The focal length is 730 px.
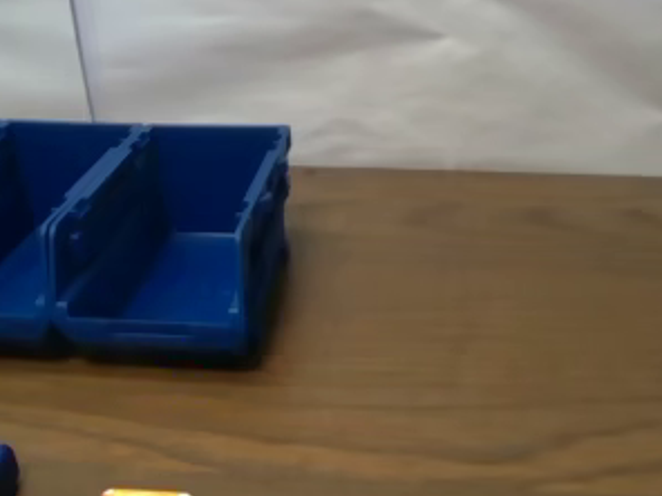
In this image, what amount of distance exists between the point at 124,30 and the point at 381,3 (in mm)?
200

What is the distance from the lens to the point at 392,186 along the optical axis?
0.59 m

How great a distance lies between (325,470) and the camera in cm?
32.8

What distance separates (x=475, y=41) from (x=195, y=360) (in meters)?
0.33

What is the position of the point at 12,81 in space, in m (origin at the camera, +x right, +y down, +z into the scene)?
(-0.261, -0.136, 0.609)

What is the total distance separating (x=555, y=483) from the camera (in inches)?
12.47

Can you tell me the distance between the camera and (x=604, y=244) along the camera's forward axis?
0.50 meters

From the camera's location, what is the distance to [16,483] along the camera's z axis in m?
0.32

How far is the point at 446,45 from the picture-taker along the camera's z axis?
0.56m

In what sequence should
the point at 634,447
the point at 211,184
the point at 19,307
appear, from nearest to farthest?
the point at 634,447 → the point at 19,307 → the point at 211,184

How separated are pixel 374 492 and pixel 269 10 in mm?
379

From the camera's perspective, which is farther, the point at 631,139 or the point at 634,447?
the point at 631,139

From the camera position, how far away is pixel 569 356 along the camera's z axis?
0.40m

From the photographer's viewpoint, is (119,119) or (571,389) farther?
(119,119)

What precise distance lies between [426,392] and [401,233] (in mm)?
170

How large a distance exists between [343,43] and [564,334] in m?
0.28

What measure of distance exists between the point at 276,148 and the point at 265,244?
61 millimetres

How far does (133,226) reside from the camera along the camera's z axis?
1.478 feet

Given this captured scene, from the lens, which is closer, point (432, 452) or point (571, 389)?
point (432, 452)

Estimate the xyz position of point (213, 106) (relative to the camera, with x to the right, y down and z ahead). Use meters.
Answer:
(-0.094, -0.115, 0.598)

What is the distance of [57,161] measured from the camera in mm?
498

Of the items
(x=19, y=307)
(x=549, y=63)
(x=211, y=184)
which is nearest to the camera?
(x=19, y=307)

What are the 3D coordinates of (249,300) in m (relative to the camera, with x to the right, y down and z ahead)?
(-0.042, 0.028, 0.383)
